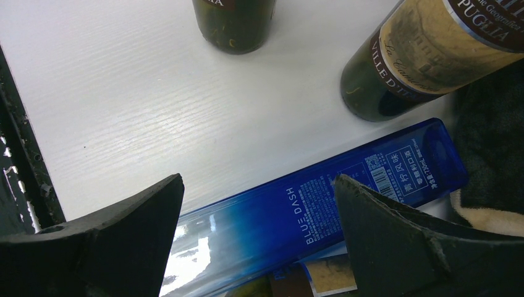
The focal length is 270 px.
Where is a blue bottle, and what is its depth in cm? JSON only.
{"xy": [274, 224], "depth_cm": 19.0}
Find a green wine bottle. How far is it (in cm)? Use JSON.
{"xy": [233, 21], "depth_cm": 21.6}
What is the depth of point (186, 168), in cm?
24.9
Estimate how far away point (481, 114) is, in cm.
21.1
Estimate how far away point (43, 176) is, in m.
0.24
